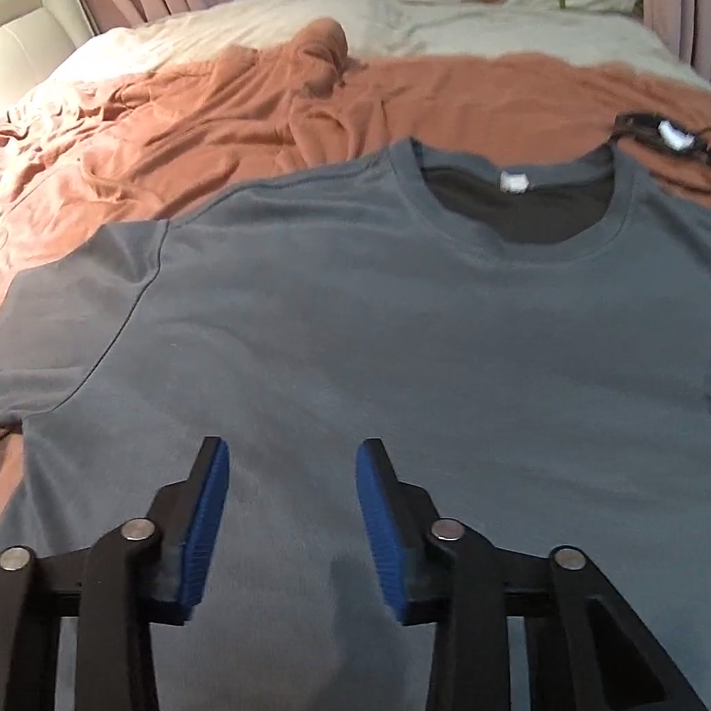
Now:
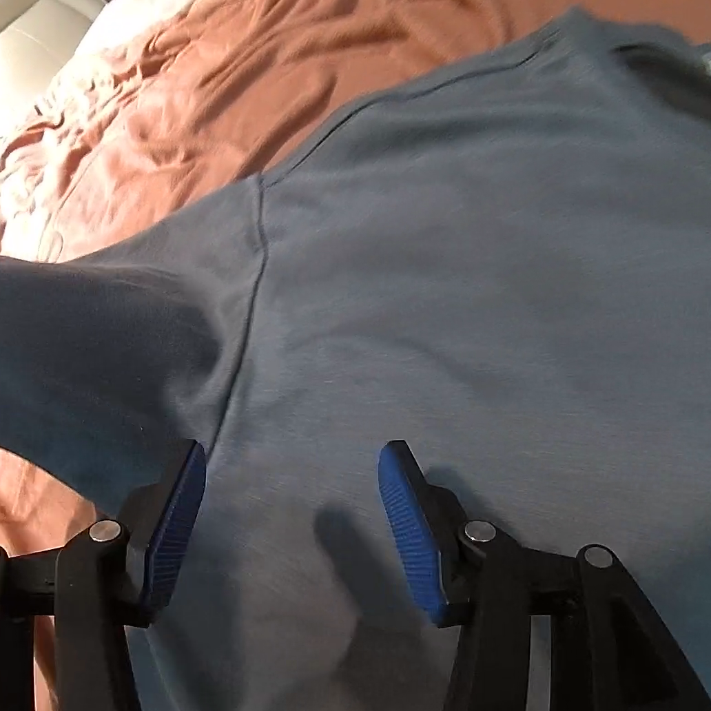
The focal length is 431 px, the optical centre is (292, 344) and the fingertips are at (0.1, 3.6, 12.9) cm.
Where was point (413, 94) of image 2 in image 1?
[275, 185]
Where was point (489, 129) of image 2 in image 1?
[312, 214]
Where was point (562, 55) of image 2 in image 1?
[382, 170]
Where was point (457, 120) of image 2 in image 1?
[295, 206]
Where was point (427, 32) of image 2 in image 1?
[305, 144]
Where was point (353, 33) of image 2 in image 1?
[260, 133]
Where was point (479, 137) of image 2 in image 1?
[305, 218]
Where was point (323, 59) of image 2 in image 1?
[234, 148]
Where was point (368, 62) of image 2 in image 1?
[260, 158]
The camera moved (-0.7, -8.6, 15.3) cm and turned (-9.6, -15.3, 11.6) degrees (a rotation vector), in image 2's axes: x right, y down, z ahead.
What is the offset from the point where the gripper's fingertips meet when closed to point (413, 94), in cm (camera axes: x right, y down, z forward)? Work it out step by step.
Match in image 1: (275, 185)
Lens distortion: too large to triangulate
Depth ≈ 17.4 cm
Right of the camera ≈ 5.8 cm
Down from the camera ≈ -11.9 cm
Offset = (right, down, depth) − fingertips = (5.8, -11.9, 17.4) − (0.1, 3.6, 12.9) = (5.7, -15.5, 4.5) cm
If I closed now, would that point be between the fingertips? no
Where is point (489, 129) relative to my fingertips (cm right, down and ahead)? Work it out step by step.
Match in image 1: (312, 214)
Lens distortion: too large to triangulate
Depth ≈ 14.7 cm
Right of the camera ≈ 8.1 cm
Down from the camera ≈ -8.8 cm
Offset = (right, down, depth) − fingertips = (8.1, -8.8, 14.7) − (0.1, 3.6, 12.9) = (8.0, -12.4, 1.8) cm
If I closed now, would that point be between the fingertips? no
